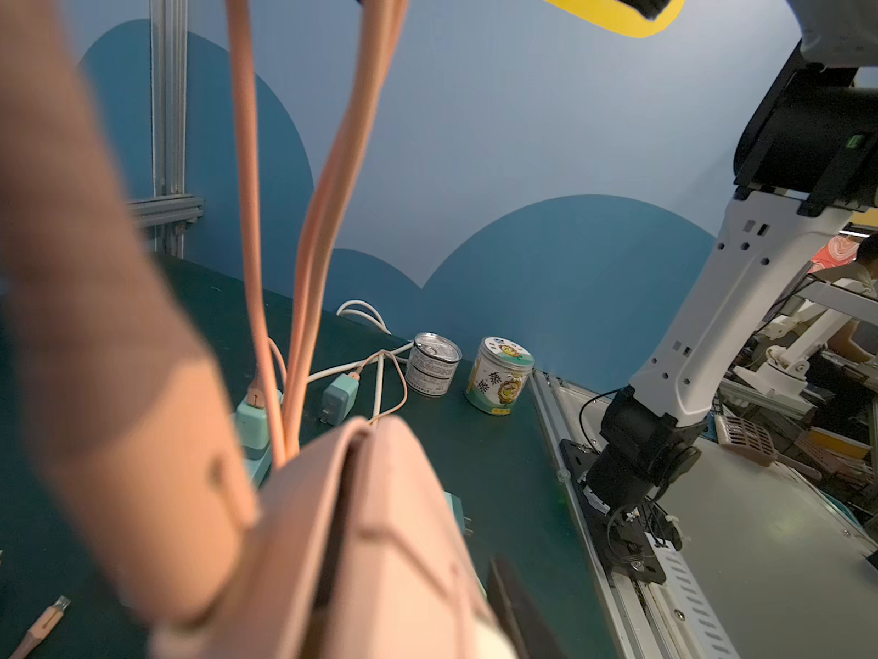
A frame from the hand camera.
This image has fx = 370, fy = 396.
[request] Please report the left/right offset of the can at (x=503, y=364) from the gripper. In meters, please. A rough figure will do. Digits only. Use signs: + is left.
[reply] -0.13
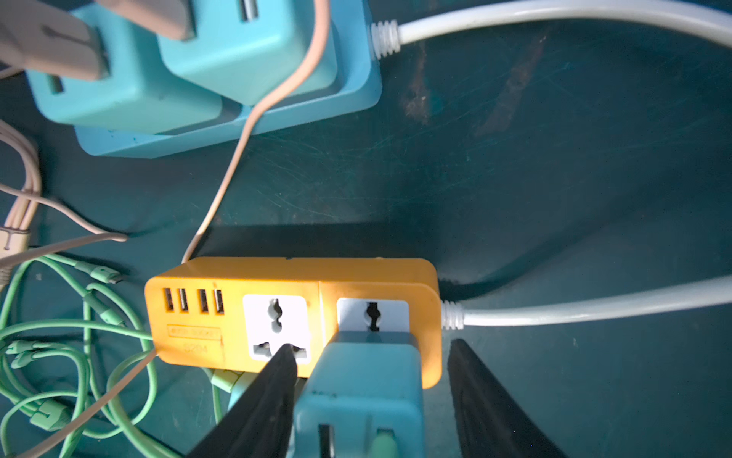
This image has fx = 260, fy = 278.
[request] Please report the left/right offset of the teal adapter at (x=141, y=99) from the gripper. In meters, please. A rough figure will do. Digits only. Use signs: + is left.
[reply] +0.07
